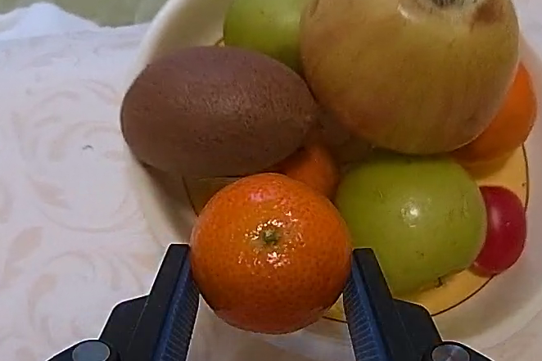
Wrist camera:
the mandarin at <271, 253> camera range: 10.2 centimeters.
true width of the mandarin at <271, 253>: 3.5 centimeters.
